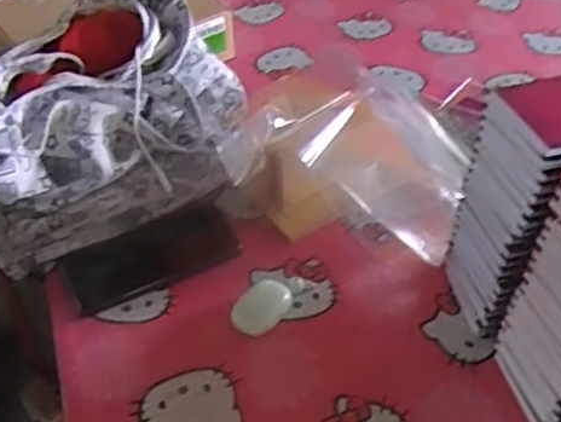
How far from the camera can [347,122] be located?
28.23 inches

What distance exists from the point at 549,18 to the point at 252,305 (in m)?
0.713

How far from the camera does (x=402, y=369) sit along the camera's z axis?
0.585m

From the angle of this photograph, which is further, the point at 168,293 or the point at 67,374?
the point at 168,293

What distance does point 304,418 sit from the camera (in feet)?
1.821

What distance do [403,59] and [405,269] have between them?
39.9 centimetres

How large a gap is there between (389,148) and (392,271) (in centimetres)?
14.4

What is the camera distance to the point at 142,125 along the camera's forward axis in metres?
0.692

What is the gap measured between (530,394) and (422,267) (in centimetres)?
16.1

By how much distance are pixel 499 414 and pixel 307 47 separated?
1.929 feet

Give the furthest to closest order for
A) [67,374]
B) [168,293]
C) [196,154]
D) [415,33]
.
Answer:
[415,33]
[196,154]
[168,293]
[67,374]

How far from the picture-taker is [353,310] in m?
0.637

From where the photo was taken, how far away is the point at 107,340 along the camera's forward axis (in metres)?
0.613

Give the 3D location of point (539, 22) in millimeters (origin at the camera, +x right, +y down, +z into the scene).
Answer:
(394, -285, 1023)

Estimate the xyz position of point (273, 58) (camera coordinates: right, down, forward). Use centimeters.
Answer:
(-0.7, -20.9, 95.0)

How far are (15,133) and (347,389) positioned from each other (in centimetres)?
35.7

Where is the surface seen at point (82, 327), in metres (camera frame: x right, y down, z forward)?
(-0.174, 0.103, 0.617)

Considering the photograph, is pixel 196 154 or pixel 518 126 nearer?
pixel 518 126

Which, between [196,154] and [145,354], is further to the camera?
[196,154]

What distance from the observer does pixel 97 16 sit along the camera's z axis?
73.9 cm

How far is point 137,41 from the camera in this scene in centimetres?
71.2

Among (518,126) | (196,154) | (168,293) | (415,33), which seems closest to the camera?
(518,126)

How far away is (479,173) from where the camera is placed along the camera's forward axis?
0.579 metres
